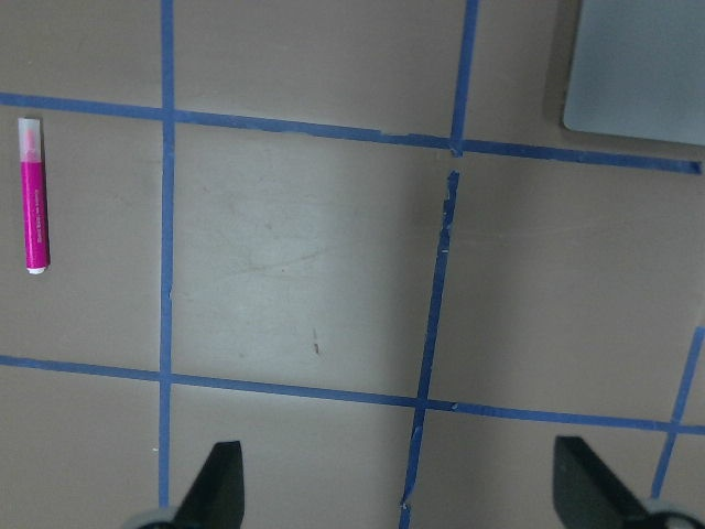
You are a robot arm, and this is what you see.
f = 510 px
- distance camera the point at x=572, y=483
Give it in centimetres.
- In camera coordinates, the point at x=572, y=483 has a depth of 13.3 centimetres.
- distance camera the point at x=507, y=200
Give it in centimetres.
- In camera coordinates, the point at x=507, y=200 has a depth of 43.6 centimetres.
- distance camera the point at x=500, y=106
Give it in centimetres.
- In camera coordinates, the point at x=500, y=106 has a depth of 41.7 centimetres.
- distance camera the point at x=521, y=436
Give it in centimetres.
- In camera coordinates, the point at x=521, y=436 has a depth of 49.0 centimetres.
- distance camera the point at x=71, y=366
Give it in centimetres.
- In camera coordinates, the point at x=71, y=366 has a depth of 48.2 centimetres.
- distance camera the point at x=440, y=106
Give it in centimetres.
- In camera coordinates, the point at x=440, y=106 has a depth of 41.8 centimetres.
